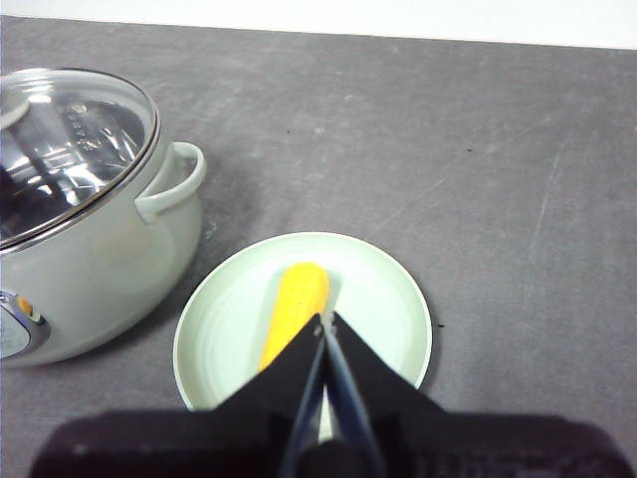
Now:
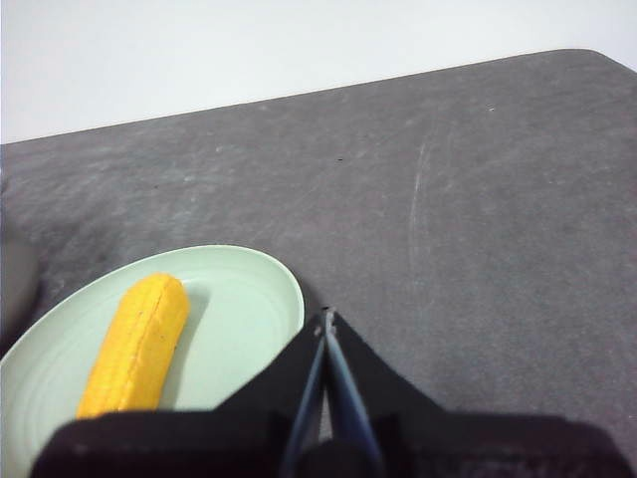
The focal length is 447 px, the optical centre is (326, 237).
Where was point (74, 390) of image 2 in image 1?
[237, 341]
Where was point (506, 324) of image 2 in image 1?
[596, 392]
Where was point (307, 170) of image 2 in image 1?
[435, 155]
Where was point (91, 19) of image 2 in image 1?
out of view
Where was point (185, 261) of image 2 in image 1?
[325, 244]
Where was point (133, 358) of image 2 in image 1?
hidden
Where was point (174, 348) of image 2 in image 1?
hidden
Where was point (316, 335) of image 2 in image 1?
on the gripper
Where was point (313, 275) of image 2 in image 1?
[432, 286]
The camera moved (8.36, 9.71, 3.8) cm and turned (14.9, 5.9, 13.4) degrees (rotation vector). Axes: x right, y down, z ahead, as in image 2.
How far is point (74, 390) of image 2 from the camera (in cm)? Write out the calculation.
Same point in image 1: (237, 341)
Lens distortion: small
With the camera's turn undone = (237, 341) rotated by (-14.9, -5.9, -13.4) degrees = (221, 505)
Shift in x = 221 − 74 = 147 px
Pixels from centre = 221 − 326 = -105 px
Depth = (focal length × move right − pixels from centre × move ahead) / shift = (447 × 8.36 − (-105) × 3.8) / 147 = (3736.92 − (-399)) / 147 = 4135.92 / 147 = 28.1 cm
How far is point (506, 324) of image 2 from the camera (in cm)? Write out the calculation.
Same point in image 1: (596, 392)
Lens distortion: small
With the camera's turn undone = (596, 392) rotated by (-14.9, -5.9, -13.4) degrees = (605, 453)
Shift in y = 453 − 324 = 129 px
Pixels from centre = 453 − 237 = 216 px
Depth = (focal length × move down − pixels from centre × move ahead) / shift = (447 × 9.71 − 216 × 3.8) / 129 = (4340.37 − 820.8) / 129 = 3519.57 / 129 = 27.3 cm
